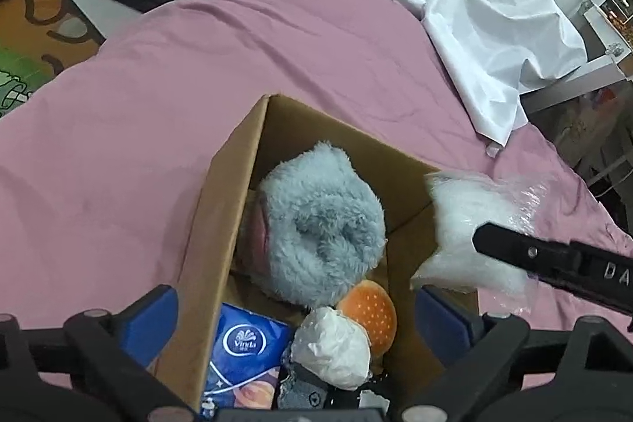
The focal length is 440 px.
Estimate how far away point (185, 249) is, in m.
0.276
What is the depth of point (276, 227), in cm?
24.4
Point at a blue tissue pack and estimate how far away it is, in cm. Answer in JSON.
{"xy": [249, 347], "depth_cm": 24.1}
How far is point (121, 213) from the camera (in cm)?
27.0
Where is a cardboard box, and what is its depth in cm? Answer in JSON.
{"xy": [281, 128], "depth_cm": 28.2}
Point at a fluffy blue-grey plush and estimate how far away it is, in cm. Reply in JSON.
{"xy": [326, 234], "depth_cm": 25.5}
